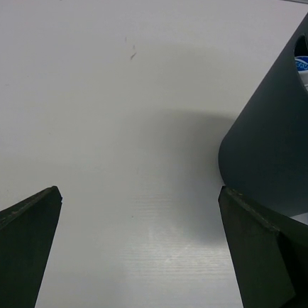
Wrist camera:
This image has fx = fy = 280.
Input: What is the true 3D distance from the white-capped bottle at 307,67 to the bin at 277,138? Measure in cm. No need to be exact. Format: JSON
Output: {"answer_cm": 7}
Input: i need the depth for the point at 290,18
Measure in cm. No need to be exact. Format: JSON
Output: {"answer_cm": 59}
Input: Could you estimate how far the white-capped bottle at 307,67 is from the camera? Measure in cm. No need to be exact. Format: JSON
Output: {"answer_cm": 23}
